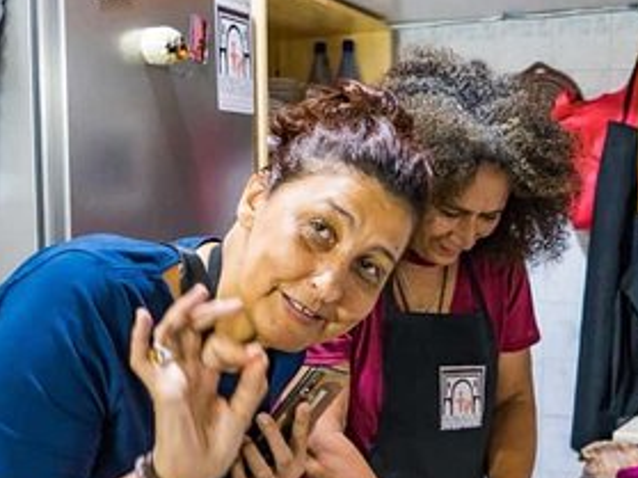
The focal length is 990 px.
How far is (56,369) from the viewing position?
0.93 meters

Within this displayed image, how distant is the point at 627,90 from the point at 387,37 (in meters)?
0.79

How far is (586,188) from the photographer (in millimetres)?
2805

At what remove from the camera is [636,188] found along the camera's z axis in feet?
8.79

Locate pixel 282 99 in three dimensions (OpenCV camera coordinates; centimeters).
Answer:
(-10, -38, 276)

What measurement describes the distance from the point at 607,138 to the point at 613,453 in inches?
41.0

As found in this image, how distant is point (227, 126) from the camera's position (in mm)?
2048

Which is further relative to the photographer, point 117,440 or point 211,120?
point 211,120

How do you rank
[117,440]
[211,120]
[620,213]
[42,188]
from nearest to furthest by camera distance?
[117,440] < [42,188] < [211,120] < [620,213]

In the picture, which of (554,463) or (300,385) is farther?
(554,463)

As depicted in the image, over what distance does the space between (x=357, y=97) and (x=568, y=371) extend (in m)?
2.01

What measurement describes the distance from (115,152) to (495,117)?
655 millimetres

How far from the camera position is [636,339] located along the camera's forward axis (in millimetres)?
2696

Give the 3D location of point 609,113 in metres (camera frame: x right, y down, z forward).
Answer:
(0.82, -0.36, 2.80)

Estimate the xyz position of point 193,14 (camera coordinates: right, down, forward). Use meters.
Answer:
(-0.24, -0.43, 1.93)

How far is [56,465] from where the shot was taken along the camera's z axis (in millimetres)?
920

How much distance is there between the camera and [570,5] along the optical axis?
290 cm

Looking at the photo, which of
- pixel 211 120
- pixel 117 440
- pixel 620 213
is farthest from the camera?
pixel 620 213

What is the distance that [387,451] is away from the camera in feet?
5.62

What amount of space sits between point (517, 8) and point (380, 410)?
64.6 inches

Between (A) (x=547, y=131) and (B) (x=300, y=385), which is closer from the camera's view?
(B) (x=300, y=385)

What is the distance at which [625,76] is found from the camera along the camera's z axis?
9.51 ft

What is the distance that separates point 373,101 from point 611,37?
1.97m
